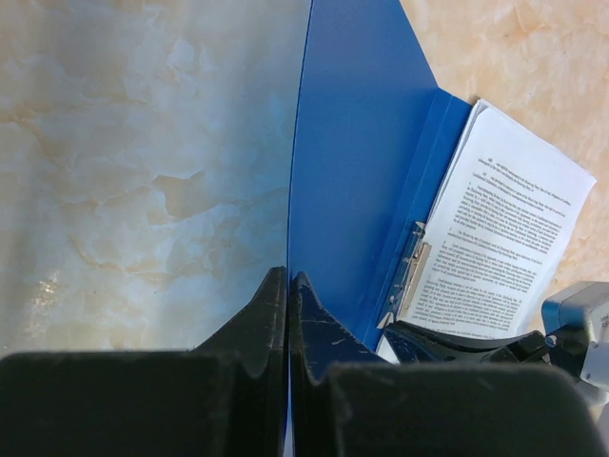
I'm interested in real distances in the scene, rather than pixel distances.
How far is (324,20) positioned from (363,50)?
0.114 feet

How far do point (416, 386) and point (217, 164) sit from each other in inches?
9.24

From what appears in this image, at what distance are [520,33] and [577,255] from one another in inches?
11.58

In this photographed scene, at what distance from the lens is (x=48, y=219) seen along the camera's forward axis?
213mm

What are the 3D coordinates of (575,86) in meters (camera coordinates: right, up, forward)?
(0.267, 0.141, 0.415)

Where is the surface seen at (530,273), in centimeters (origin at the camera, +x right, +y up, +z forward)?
(24.7, -5.0, 45.9)

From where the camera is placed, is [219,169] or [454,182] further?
[454,182]

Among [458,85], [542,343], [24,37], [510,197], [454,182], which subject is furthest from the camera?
[510,197]

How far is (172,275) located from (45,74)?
0.428 feet

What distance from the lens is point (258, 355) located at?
2.97 inches

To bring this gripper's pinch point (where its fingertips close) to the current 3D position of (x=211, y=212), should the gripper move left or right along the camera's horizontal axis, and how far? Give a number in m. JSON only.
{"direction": "left", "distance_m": 0.053}

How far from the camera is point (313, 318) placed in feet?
0.321

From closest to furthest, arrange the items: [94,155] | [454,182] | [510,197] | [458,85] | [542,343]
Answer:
[94,155]
[542,343]
[458,85]
[454,182]
[510,197]

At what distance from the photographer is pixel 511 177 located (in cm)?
39.7

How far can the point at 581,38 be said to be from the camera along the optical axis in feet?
1.313

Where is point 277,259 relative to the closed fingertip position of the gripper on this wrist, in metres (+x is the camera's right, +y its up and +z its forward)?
(-0.013, -0.003, 0.145)

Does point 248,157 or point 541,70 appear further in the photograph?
point 541,70

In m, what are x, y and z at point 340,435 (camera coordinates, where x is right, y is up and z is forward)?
(0.003, -0.016, 0.032)

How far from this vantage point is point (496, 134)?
0.371 m

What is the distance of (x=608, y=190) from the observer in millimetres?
508

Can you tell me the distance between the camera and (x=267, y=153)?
0.268 meters

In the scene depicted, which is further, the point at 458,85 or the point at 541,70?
the point at 541,70

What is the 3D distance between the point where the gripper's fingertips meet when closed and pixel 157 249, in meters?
0.130

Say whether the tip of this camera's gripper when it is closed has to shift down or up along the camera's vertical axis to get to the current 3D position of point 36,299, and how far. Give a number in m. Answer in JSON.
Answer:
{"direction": "down", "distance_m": 0.020}

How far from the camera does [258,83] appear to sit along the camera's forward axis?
25.1 centimetres

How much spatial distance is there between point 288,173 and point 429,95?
0.440 feet

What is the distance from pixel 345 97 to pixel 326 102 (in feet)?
0.054
